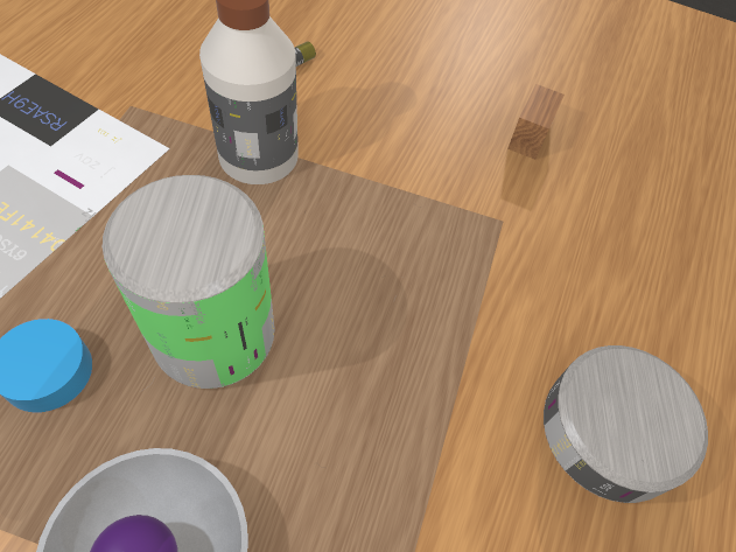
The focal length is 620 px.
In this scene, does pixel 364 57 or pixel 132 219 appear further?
pixel 364 57

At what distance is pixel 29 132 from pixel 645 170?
0.471m

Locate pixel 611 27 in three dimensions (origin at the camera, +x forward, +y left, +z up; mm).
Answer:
(585, -232, 236)

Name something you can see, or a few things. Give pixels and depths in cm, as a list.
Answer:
- can (194, 277): 27.8 cm
- cap (40, 365): 34.5 cm
- bottle (251, 85): 37.3 cm
- block (535, 121): 46.0 cm
- bowl (158, 494): 32.6 cm

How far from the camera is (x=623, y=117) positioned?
51.9 centimetres

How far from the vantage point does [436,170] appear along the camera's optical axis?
471mm

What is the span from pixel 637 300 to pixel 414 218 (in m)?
0.164

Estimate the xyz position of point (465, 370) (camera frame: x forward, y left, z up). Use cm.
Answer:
(38.4, -6.1, -5.9)

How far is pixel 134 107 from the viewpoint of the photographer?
1.574 ft

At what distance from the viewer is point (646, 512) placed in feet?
1.136

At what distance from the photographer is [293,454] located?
1.143 ft

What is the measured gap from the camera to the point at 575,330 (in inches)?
15.97

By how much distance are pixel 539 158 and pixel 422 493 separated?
27.8cm

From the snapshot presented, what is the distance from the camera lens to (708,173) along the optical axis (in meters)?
0.492

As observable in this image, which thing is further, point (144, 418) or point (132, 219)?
point (144, 418)

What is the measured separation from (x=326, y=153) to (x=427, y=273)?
0.127 m

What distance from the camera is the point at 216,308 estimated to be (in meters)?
0.288
